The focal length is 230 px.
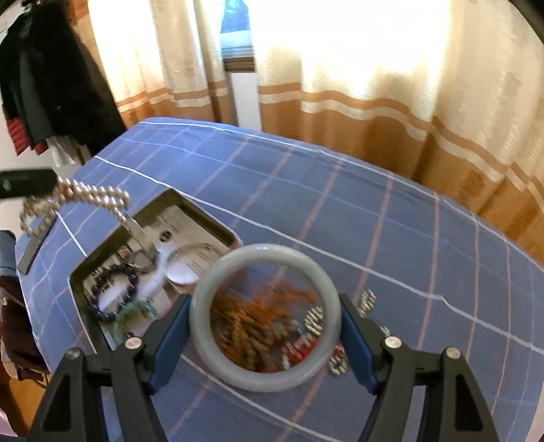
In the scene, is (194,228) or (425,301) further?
(194,228)

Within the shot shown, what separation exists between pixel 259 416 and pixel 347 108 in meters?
0.713

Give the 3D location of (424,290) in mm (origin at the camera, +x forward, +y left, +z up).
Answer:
(221, -184, -79)

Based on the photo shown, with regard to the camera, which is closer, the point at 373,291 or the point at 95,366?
the point at 95,366

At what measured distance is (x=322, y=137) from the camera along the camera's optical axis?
70.3 cm

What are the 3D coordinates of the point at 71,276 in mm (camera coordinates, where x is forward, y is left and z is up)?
(207, 263, -68)

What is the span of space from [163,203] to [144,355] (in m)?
0.275

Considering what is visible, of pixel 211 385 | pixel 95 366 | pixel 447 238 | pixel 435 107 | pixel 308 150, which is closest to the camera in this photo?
pixel 95 366

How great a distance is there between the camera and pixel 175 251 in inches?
10.85

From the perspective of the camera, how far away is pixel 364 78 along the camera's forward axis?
0.503m

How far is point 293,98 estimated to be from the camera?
2.331 ft

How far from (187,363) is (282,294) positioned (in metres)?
0.127

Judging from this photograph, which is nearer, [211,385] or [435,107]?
[211,385]

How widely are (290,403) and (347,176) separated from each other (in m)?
0.319

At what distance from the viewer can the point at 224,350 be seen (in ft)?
0.607

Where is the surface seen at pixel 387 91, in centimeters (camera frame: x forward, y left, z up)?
(55.0, -35.2, 39.9)

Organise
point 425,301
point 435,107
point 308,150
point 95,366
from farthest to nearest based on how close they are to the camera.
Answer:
point 435,107 > point 308,150 > point 425,301 > point 95,366

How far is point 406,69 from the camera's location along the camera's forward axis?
46.6 centimetres

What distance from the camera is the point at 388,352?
6.5cm

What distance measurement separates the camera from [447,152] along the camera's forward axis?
1.640ft

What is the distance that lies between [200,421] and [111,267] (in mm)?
224

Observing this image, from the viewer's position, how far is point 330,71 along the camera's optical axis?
0.538 m

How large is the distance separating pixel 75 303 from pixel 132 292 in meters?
0.079
